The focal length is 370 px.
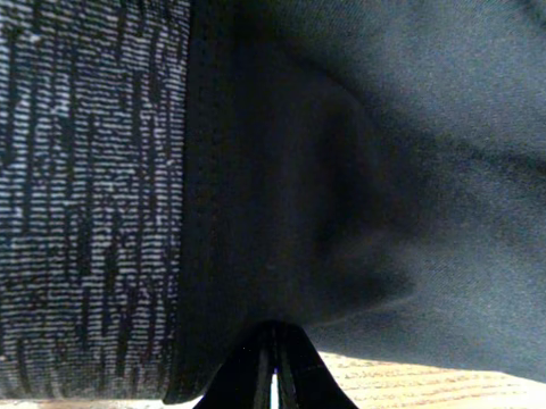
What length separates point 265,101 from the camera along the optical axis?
0.098 metres

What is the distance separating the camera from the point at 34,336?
0.217 ft

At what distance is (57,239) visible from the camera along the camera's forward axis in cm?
6.5

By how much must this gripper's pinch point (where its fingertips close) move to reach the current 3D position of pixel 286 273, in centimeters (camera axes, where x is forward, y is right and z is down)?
(0.5, 0.4, -1.5)

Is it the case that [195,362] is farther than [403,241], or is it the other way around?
[403,241]

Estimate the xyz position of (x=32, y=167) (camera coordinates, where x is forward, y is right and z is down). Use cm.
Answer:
(6.3, -4.1, -0.6)

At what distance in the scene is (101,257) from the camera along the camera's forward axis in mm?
68

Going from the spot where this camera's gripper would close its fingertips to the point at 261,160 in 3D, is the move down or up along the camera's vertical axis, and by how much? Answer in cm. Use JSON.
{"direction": "up", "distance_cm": 4.5}

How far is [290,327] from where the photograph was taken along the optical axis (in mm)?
84

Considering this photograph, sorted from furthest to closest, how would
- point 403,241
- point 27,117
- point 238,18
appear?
1. point 403,241
2. point 238,18
3. point 27,117

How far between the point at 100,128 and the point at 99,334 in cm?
3.9

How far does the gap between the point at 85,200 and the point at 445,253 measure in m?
0.103

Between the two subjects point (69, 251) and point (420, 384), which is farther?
point (420, 384)

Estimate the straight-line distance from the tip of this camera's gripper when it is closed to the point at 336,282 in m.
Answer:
0.025

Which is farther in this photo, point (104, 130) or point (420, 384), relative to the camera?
point (420, 384)

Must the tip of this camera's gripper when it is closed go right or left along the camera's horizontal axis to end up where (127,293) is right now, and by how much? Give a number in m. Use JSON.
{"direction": "left", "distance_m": 0.028}

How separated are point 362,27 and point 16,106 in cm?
8.9

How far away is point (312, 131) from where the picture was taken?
4.09 inches

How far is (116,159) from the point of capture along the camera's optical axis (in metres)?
0.070

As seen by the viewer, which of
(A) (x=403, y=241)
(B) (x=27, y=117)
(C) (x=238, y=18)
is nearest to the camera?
(B) (x=27, y=117)

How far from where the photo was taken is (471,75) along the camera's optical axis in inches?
4.55

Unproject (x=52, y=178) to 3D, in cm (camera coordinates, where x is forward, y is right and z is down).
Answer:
(6.5, -3.9, -0.5)

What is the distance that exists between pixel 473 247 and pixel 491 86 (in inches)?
2.05

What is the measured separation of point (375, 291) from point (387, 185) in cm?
3.2

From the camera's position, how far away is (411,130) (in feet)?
0.377

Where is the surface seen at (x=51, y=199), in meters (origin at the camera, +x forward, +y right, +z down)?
(0.065, -0.039, -0.001)
